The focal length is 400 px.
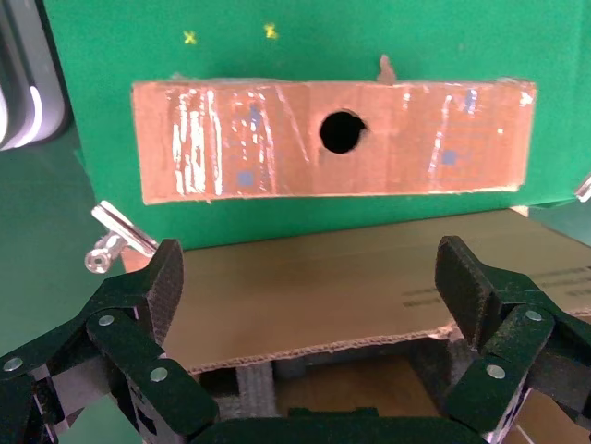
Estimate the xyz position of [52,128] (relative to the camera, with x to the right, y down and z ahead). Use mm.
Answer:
(-246, -95, 400)

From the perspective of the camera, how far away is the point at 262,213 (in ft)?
1.435

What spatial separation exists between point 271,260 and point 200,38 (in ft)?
0.737

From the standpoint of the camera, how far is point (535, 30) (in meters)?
0.389

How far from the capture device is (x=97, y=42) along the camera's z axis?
381mm

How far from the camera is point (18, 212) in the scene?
1.438 feet

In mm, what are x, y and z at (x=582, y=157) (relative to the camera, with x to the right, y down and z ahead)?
(304, -68, 432)

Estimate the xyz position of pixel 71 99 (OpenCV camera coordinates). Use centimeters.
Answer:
(-22.3, -12.2, 39.4)

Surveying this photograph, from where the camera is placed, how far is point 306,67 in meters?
0.394

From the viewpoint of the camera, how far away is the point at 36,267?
460mm

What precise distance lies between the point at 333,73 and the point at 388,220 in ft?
0.540

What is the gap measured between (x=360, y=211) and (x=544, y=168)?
7.86 inches

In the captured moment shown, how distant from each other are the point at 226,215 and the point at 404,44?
24.8 cm

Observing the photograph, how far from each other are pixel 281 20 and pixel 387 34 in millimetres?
102

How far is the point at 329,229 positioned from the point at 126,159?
227mm

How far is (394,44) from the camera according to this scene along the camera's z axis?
1.278ft

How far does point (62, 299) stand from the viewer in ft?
1.554

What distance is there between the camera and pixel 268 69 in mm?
394
